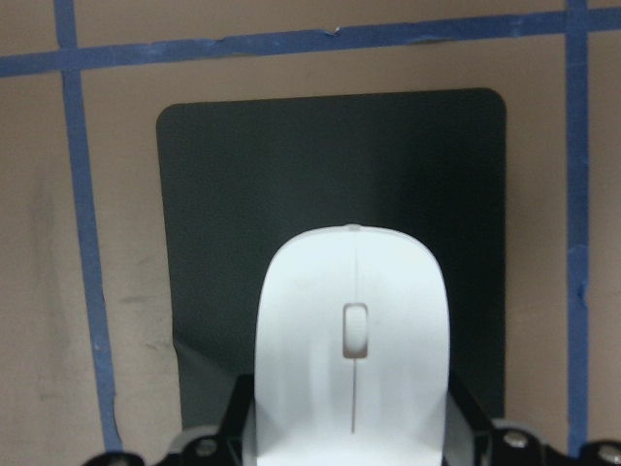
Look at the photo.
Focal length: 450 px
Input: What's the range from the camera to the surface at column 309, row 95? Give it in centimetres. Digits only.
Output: 21.2
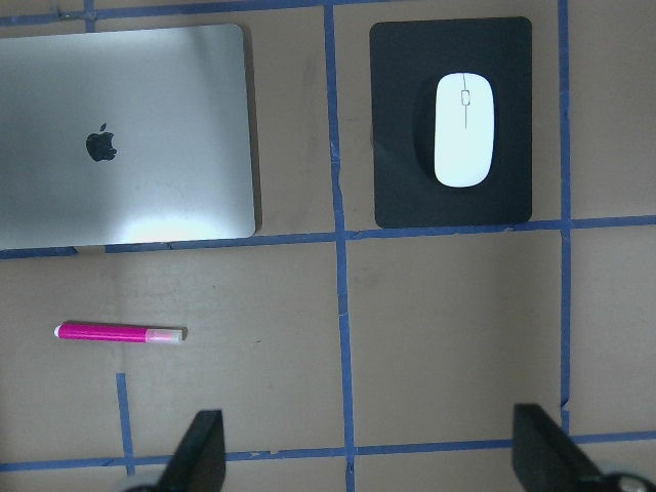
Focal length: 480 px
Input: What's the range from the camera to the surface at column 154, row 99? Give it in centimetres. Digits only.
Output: 48.6
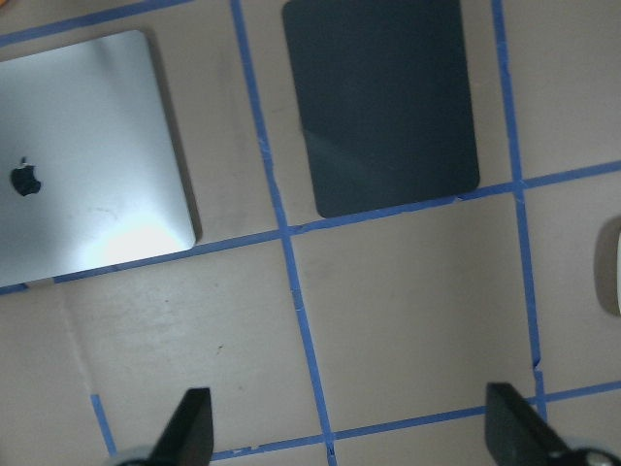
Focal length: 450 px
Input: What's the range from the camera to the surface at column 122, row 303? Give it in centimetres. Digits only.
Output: 48.3
